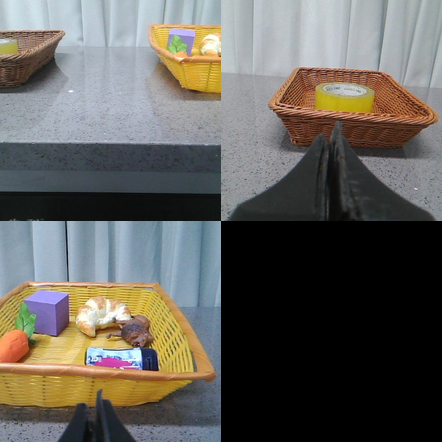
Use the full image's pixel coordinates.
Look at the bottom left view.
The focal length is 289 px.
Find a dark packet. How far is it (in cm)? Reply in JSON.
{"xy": [123, 358], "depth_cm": 31.0}
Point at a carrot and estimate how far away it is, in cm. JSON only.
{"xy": [9, 348], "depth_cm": 38.4}
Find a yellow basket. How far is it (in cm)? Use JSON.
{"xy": [62, 381], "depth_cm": 26.5}
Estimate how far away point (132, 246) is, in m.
0.707
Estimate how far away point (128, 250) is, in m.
0.707
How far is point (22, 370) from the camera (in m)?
0.257
